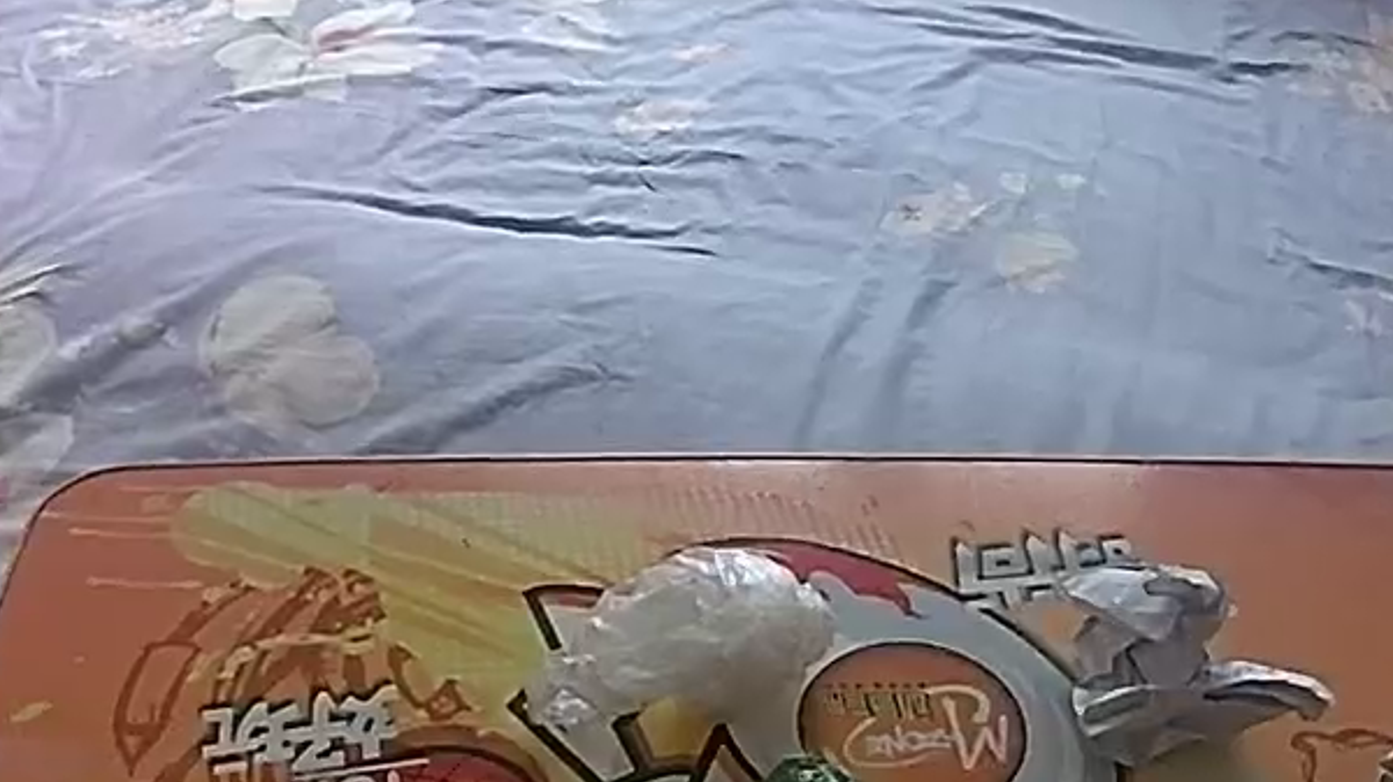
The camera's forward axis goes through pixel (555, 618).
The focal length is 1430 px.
[request] Along the camera axes (x right, y down, z forward), how far is the white plastic wad from the camera in each direction? Give signed values in meters.
[reply] (0.032, 0.010, 0.362)
